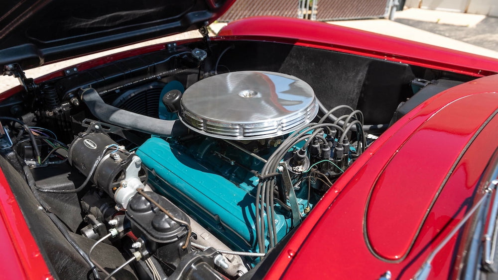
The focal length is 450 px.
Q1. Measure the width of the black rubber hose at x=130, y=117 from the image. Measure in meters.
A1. around 0.044 meters

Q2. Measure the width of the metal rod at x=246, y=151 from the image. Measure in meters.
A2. around 0.008 meters

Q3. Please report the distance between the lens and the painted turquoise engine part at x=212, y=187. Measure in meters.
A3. around 1.134 meters

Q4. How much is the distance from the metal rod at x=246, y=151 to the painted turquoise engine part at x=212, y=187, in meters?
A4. around 0.122 meters

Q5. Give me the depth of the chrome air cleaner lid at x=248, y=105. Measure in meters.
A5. around 1.141 meters

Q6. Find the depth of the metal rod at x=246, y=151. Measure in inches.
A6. around 45.1 inches

